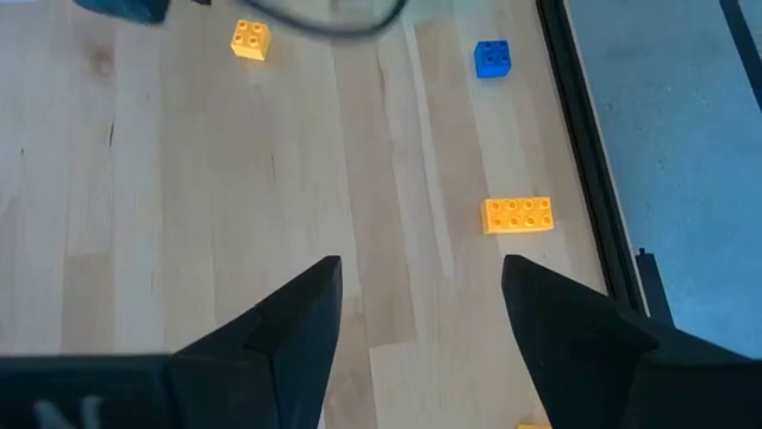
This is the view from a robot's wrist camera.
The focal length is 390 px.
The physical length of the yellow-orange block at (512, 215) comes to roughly 3 in.
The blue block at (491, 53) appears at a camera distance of 16 in.
